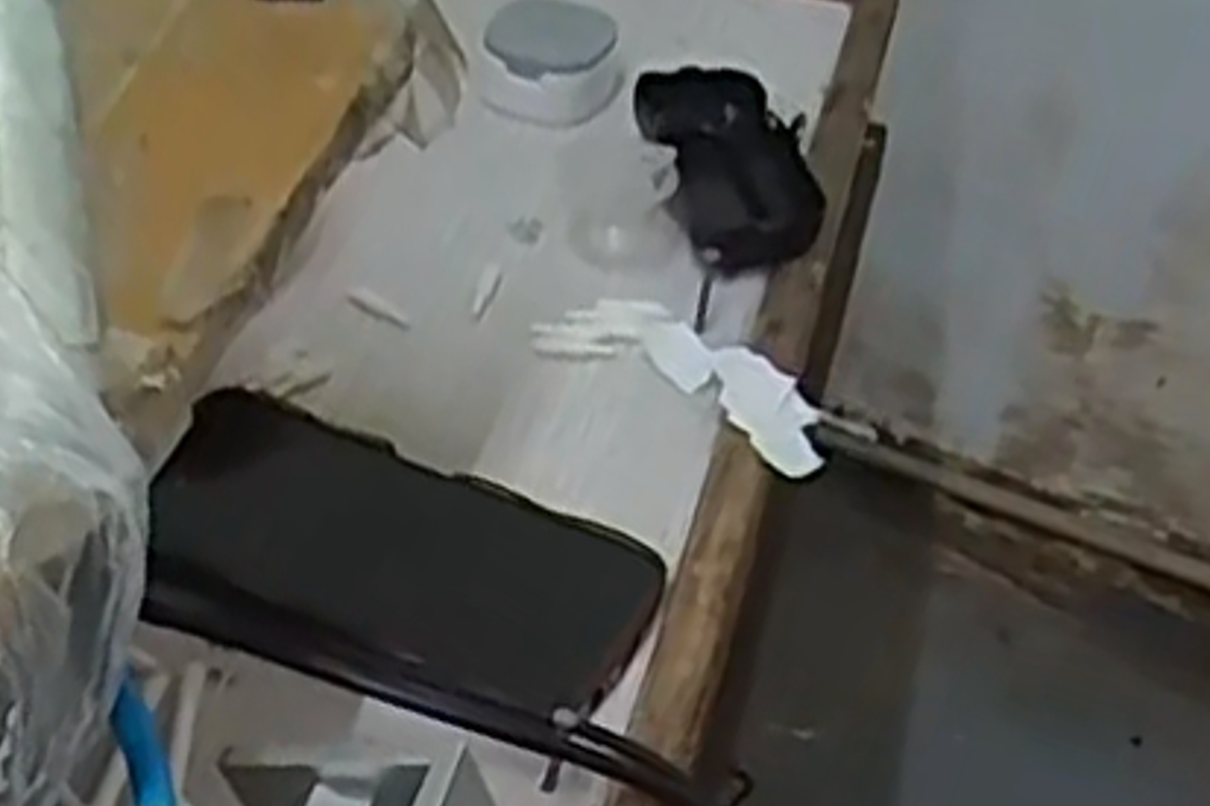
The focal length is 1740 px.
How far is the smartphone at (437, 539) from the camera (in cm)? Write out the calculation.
Opposite edges: (150, 484), (626, 670)
Real size across the view ~ 15.6 cm
Size in pixels = sqrt((626 - 150)**2 + (670 - 484)**2) = 511 px
Depth = focal length * real size / size in pixels = 1740 * 15.6 / 511 = 53.1 cm
